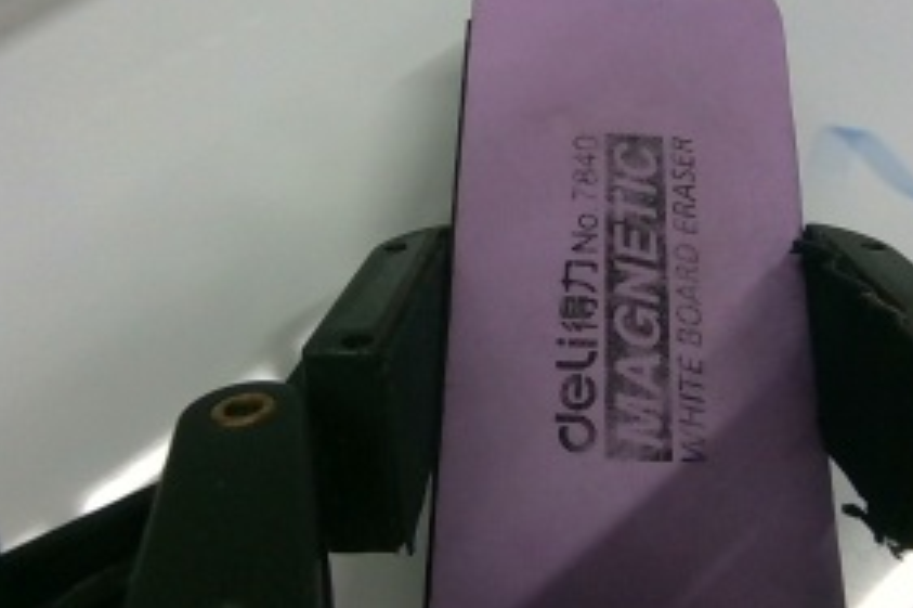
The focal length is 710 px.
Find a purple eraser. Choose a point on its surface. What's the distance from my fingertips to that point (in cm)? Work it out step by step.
Where the fingertips would meet: pixel (619, 304), depth ≈ 11.4 cm
Purple eraser: pixel (638, 531), depth ≈ 7.9 cm
Forward = object depth - fingertip depth = 7.9 - 11.4 = -3.5 cm
Right of the fingertips ≈ -0.1 cm
Down from the fingertips ≈ 2.3 cm
Total distance = √(forward² + right² + down²) = √((-3.5)² + (-0.1)² + 2.3²) = 4.2 cm
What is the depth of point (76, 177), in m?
0.134
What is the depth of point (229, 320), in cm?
12.6
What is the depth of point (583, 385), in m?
0.084
